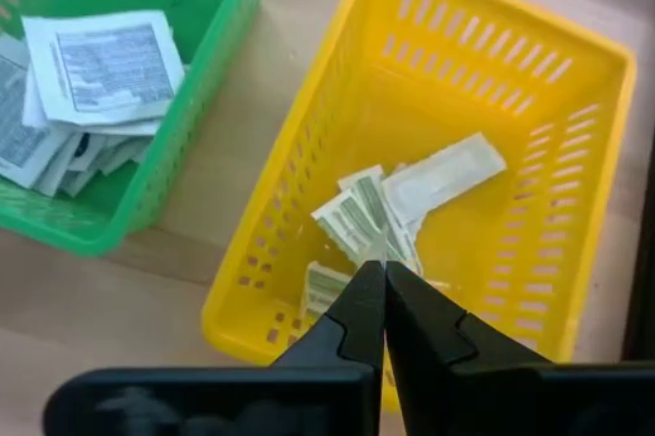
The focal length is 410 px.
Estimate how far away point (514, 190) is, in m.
0.20
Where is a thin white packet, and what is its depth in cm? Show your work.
Pixel: (432, 182)
Edge pixels: (432, 155), (454, 196)
Size in the image = √((454 − 432)² + (196 − 155)²) = 47 px
Real size ≈ 2.2 cm
Depth = focal length × real size ÷ size in the image = 410 × 2.2 ÷ 47 = 19.2 cm
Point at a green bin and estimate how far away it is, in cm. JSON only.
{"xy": [197, 6], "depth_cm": 19.3}
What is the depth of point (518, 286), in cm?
16.5
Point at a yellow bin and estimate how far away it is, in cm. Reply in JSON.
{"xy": [449, 63], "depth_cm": 18.7}
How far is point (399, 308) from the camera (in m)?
0.09
